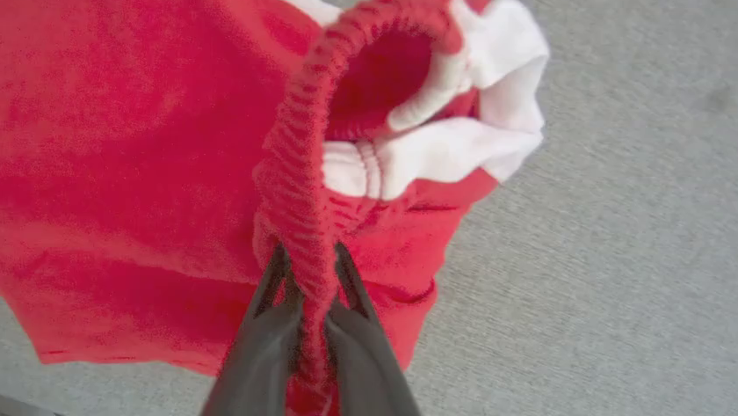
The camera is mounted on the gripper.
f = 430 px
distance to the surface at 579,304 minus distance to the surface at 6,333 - 5 cm
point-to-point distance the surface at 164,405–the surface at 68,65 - 14 cm
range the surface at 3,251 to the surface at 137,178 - 6 cm
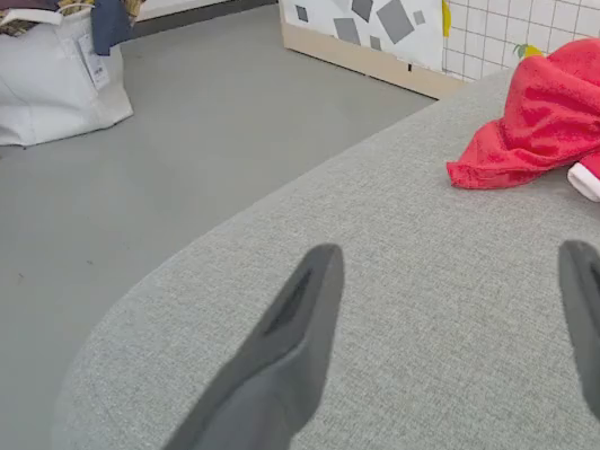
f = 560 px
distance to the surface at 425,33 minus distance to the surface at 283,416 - 111 cm
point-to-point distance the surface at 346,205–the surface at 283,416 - 27 cm
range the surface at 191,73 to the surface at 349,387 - 142 cm
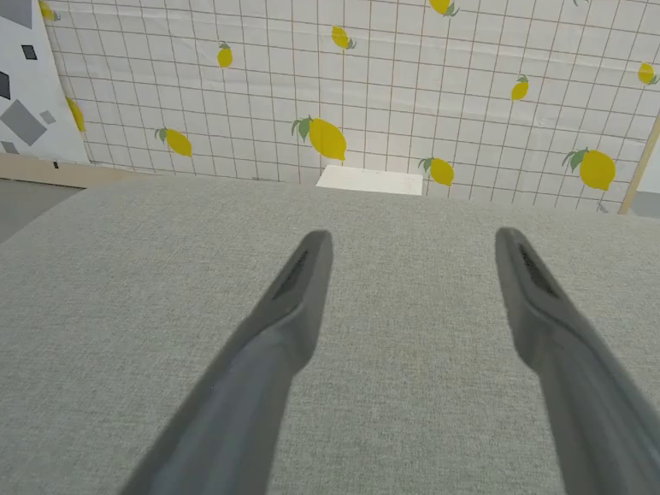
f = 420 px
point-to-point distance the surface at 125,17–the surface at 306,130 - 40 cm
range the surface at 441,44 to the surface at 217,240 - 61 cm
